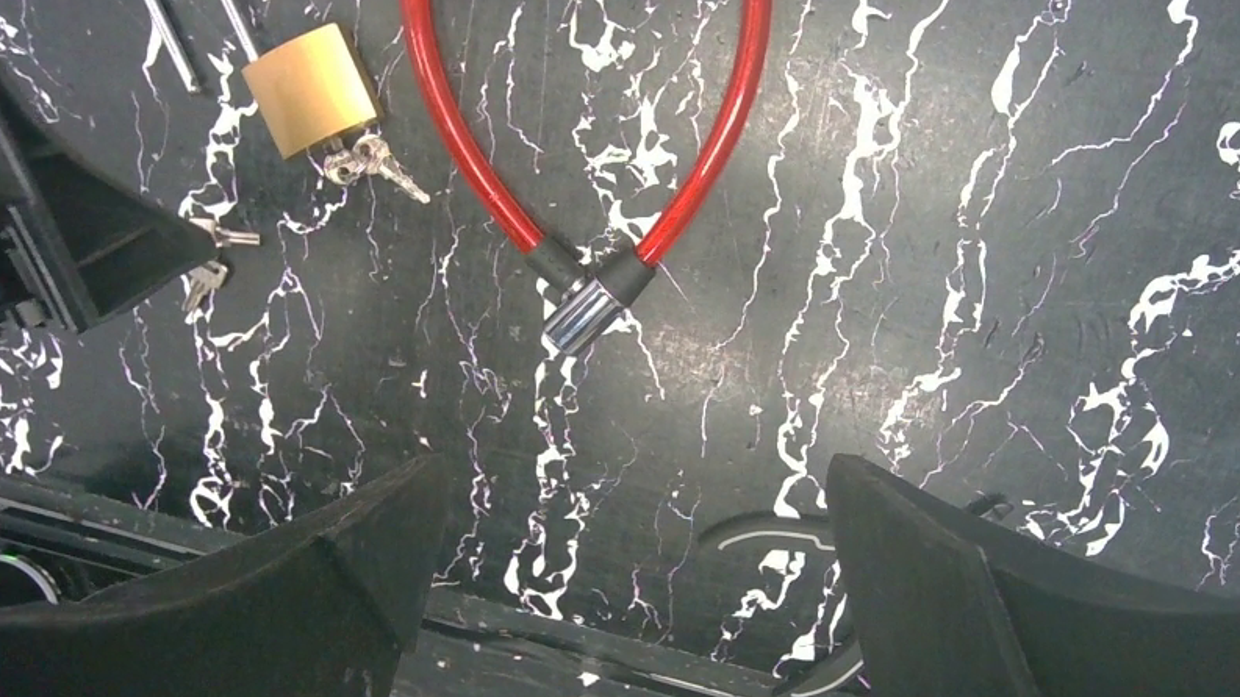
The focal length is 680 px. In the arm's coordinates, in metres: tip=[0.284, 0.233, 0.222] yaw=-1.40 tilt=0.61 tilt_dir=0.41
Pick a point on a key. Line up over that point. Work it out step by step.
Key: at (371, 147)
Where the gripper would land: (691, 305)
Offset right in the image ≈ -0.161 m
Offset up in the image ≈ 0.078 m
Image right, in the arm's axes = (cos(yaw), sin(yaw)) = (cos(-1.40), sin(-1.40)) = (0.170, -0.985)
Image up, in the arm's axes = (-sin(yaw), cos(yaw)) = (0.985, 0.170)
Move = offset right × image right + offset up × image up = -0.161 × (0.170, -0.985) + 0.078 × (0.985, 0.170) = (0.049, 0.172) m
New position = tip + move = (0.284, 0.233) + (0.049, 0.172) = (0.333, 0.405) m
Length of the move = √(0.049² + 0.172²) = 0.179 m
Already lined up (within 0.02 m)? 0.179 ≥ 0.02, so no
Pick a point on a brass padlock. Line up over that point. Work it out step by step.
Brass padlock: at (307, 80)
Where the gripper would land: (691, 305)
Offset right in the image ≈ -0.181 m
Offset up in the image ≈ 0.107 m
Image right, in the arm's axes = (cos(yaw), sin(yaw)) = (cos(-1.40), sin(-1.40)) = (0.170, -0.985)
Image up, in the arm's axes = (-sin(yaw), cos(yaw)) = (0.985, 0.170)
Move = offset right × image right + offset up × image up = -0.181 × (0.170, -0.985) + 0.107 × (0.985, 0.170) = (0.075, 0.196) m
New position = tip + move = (0.284, 0.233) + (0.075, 0.196) = (0.359, 0.429) m
Length of the move = √(0.075² + 0.196²) = 0.210 m
Already lined up (within 0.02 m)? 0.210 ≥ 0.02, so no
